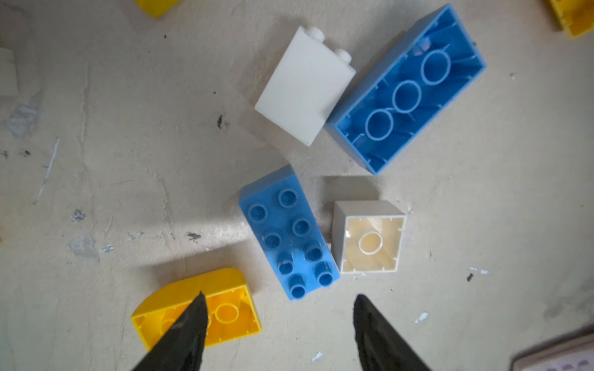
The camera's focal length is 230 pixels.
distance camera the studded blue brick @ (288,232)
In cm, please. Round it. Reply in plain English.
Somewhere near 12 cm.

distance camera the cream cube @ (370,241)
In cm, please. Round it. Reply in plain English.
Somewhere near 12 cm.

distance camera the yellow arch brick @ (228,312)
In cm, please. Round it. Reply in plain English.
Somewhere near 13 cm.

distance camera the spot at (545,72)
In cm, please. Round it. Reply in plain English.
Somewhere near 13 cm.

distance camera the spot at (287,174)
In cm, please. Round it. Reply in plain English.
Somewhere near 11 cm.

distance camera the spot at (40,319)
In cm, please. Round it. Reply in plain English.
Somewhere near 13 cm.

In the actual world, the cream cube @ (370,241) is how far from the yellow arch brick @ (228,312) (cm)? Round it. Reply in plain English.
9 cm or so.

